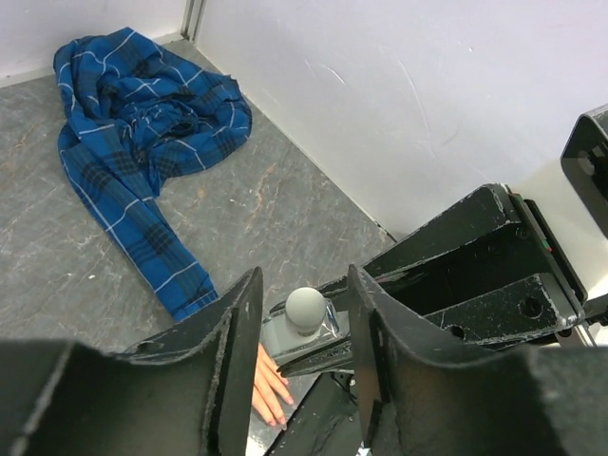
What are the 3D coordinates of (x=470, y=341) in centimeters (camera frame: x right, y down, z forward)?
(6.7, 4.7, 15.5)

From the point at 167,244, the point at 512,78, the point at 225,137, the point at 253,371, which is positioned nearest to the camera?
the point at 253,371

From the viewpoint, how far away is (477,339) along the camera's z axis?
0.153 m

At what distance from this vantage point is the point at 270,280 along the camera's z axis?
653 millimetres

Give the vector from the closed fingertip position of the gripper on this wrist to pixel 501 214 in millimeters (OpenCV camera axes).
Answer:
(83, -25, 7)

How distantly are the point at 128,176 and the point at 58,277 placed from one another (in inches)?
6.74

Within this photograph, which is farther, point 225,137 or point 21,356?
point 225,137

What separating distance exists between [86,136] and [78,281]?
0.210 m

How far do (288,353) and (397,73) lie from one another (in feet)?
2.133

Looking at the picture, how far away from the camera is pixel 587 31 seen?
1.692 ft

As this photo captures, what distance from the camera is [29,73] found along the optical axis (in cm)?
63.7

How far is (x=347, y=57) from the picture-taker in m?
0.726

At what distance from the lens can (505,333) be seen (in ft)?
0.485

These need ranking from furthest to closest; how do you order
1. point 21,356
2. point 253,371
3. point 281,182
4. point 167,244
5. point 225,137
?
1. point 281,182
2. point 225,137
3. point 167,244
4. point 253,371
5. point 21,356

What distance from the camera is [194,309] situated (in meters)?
0.519

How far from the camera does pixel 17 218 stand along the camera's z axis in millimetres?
520

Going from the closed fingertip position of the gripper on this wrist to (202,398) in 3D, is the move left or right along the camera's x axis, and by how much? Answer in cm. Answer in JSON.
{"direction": "left", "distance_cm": 1.7}

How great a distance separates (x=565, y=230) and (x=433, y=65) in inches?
22.76

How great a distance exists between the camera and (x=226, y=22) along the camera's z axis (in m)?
0.828

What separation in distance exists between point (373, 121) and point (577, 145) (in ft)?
2.156

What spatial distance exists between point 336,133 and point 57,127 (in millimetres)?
529

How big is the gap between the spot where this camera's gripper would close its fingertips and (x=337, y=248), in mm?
612

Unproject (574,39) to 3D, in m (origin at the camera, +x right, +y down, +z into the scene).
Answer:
(0.379, -0.272, 0.527)

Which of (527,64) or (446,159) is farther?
(446,159)

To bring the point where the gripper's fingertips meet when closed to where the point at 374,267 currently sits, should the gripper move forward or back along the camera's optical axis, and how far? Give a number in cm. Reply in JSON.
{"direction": "forward", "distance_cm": 3.1}

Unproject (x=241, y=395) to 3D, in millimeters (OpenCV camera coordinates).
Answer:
(-18, 44, 98)
